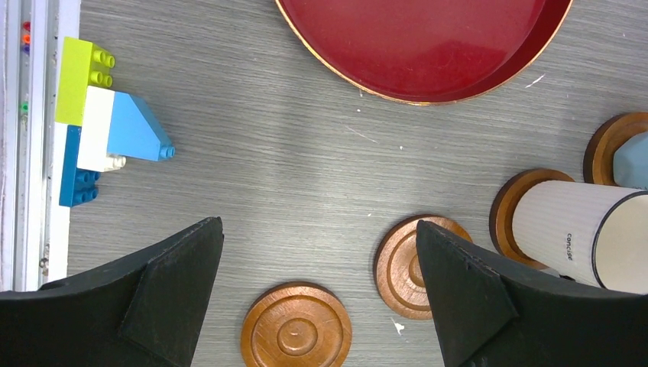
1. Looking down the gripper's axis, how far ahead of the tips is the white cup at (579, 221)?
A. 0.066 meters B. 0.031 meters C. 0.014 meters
A
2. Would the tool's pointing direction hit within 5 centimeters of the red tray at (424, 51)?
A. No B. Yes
A
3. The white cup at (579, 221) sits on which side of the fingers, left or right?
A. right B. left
A
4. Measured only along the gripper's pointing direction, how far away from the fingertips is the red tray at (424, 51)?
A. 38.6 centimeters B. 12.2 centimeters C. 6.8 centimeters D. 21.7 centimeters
D
